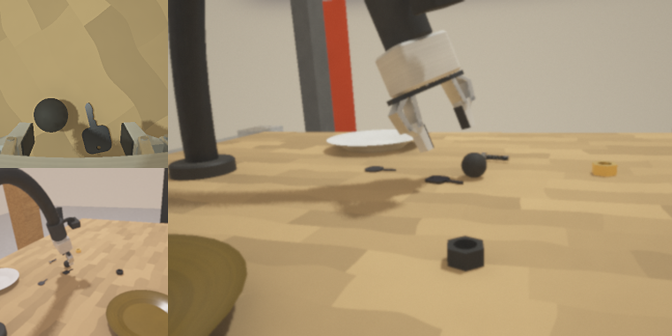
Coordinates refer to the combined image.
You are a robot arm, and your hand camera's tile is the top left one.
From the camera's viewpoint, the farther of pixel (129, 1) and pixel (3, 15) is pixel (3, 15).
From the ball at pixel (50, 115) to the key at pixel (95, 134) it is 4.9cm.
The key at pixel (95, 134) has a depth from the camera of 18.7cm.
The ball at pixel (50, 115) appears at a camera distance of 16.9cm.
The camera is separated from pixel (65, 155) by 19.6cm.
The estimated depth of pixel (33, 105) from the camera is 20.6cm.
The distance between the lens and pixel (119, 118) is 18.7cm.
